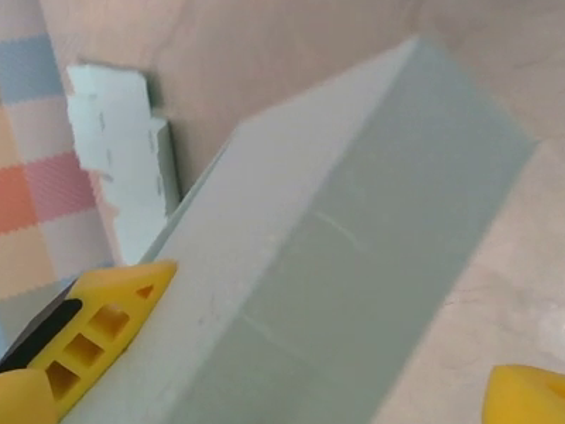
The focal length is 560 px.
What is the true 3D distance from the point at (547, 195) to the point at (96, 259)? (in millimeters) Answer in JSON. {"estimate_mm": 717}
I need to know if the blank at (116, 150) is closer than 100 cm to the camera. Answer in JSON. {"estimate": true}
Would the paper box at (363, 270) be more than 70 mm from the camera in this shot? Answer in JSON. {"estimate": true}
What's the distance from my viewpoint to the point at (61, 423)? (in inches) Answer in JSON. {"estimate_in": 6.8}
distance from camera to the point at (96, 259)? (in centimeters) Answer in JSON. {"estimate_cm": 81.5}
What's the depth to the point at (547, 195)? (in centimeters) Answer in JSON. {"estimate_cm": 20.8}
